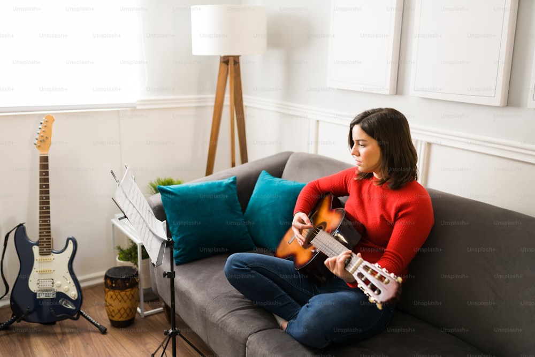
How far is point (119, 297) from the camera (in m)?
2.582
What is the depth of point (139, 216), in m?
1.817
